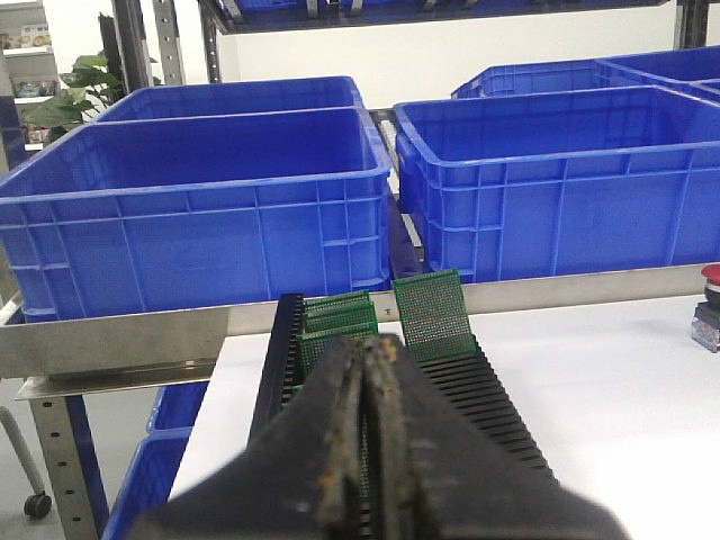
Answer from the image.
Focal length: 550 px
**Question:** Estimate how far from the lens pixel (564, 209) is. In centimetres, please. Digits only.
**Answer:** 61.3

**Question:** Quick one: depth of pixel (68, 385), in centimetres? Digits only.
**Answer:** 65.4

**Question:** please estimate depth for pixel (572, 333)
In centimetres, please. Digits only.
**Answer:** 56.4

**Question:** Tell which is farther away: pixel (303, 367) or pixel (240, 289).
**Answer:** pixel (240, 289)

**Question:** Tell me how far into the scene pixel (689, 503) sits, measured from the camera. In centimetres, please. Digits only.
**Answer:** 34.5

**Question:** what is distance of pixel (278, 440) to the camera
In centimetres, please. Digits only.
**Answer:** 7.5

